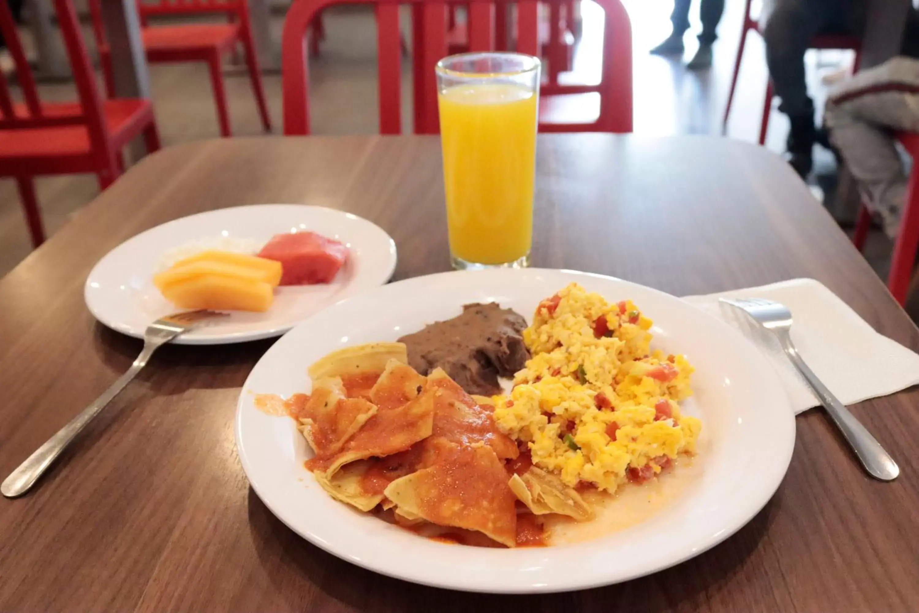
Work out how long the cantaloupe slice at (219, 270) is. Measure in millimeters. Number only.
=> 77
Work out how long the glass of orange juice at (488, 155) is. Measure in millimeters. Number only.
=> 140
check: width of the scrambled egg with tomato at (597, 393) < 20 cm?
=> Yep.
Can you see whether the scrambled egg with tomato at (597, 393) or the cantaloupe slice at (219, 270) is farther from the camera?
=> cantaloupe slice
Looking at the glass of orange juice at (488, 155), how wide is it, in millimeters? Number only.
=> 60
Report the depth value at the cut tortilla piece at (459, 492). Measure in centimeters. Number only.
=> 43.9
